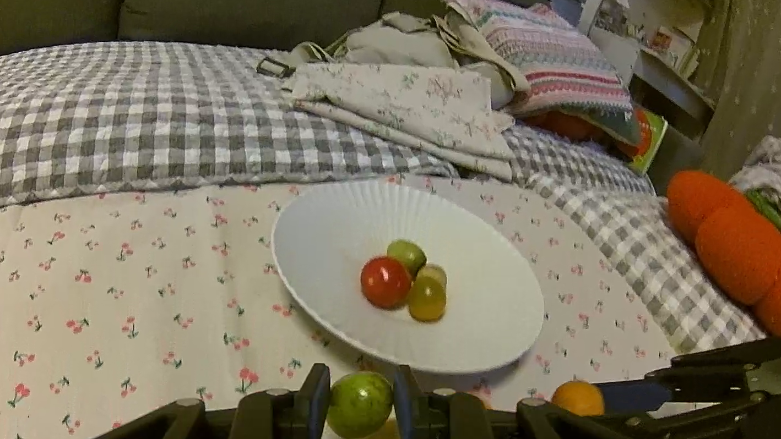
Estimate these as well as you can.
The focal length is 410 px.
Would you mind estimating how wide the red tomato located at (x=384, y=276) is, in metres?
0.037m

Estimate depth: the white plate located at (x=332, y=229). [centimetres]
33.4cm

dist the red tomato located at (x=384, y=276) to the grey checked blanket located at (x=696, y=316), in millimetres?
355mm

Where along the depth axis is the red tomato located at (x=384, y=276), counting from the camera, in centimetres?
29.4cm

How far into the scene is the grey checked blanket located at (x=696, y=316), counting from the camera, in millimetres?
336mm

